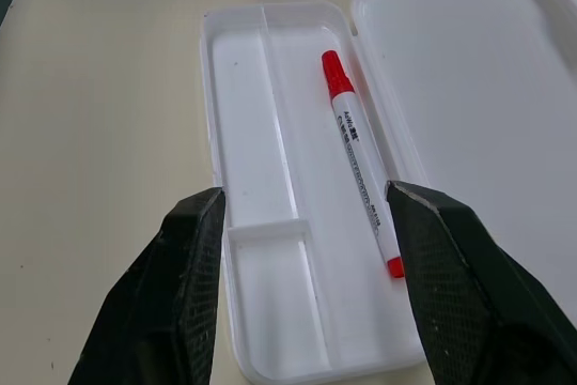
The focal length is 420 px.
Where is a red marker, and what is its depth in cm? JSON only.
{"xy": [356, 135], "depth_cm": 21.4}
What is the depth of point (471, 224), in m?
0.073
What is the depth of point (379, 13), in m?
0.237
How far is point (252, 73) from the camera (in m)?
0.239
